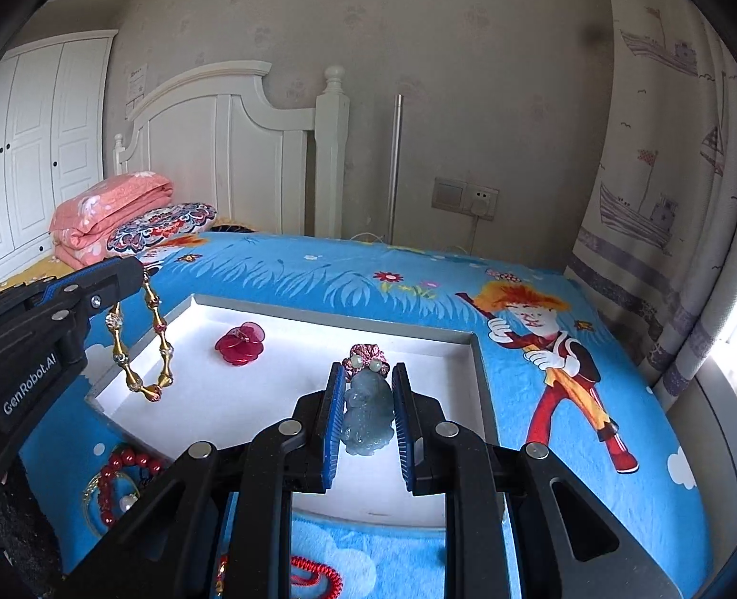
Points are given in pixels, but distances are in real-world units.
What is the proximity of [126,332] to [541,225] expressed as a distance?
89.1 centimetres

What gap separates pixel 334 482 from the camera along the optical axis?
155 mm

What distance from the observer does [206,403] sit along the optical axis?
195 millimetres

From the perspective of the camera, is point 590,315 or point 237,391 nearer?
point 237,391

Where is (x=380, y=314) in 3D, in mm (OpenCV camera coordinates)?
(13, 17, 324)

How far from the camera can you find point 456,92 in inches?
23.58

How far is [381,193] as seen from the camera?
0.801 m

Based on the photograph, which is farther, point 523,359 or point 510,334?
point 510,334

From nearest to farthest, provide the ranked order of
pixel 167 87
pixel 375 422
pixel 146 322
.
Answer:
pixel 375 422, pixel 146 322, pixel 167 87

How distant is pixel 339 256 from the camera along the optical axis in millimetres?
458

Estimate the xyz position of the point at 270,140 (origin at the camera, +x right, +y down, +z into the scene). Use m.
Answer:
(-0.307, -0.499, 0.789)

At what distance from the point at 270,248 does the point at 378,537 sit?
0.440m

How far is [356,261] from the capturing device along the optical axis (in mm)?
443

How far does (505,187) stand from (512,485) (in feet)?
2.541

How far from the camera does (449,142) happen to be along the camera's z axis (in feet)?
2.204

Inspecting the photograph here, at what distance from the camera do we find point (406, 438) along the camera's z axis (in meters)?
0.073

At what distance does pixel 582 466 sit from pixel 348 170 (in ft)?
2.791

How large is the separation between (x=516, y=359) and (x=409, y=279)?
18.8 centimetres

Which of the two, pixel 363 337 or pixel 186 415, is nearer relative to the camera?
pixel 186 415

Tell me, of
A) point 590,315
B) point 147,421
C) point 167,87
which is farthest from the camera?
point 167,87

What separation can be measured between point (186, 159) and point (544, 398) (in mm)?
1327

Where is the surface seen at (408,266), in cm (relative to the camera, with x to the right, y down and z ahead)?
(6.0, -5.0, 44.5)

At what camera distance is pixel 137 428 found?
157mm
